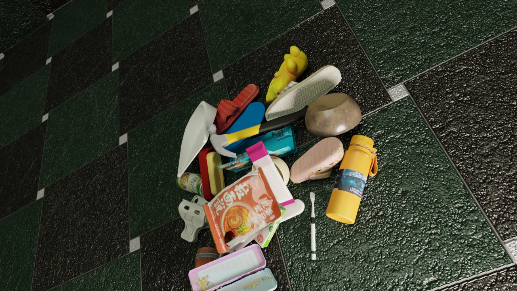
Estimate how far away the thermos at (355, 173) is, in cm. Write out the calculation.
Opposite edges: (369, 137), (338, 221)
True size across the view ~ 23.9 cm
Size in pixels = sqrt((369 - 338)**2 + (221 - 137)**2) = 90 px
Focal length ~ 370 px
Depth = focal length * true size / size in pixels = 370 * 23.9 / 90 = 98.3 cm
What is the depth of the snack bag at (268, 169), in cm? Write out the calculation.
Opposite edges: (253, 145), (286, 205)
True size across the view ~ 19.5 cm
Size in pixels = sqrt((286 - 253)**2 + (205 - 145)**2) = 68 px
Depth = focal length * true size / size in pixels = 370 * 19.5 / 68 = 106.1 cm
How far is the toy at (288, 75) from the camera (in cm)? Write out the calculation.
Opposite edges: (302, 51), (266, 101)
True size across the view ~ 20.8 cm
Size in pixels = sqrt((302 - 266)**2 + (101 - 51)**2) = 62 px
Depth = focal length * true size / size in pixels = 370 * 20.8 / 62 = 124.1 cm
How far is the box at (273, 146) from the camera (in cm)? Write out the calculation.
Opposite edges: (218, 166), (295, 141)
True size across the view ~ 25.5 cm
Size in pixels = sqrt((295 - 218)**2 + (166 - 141)**2) = 81 px
Depth = focal length * true size / size in pixels = 370 * 25.5 / 81 = 116.5 cm
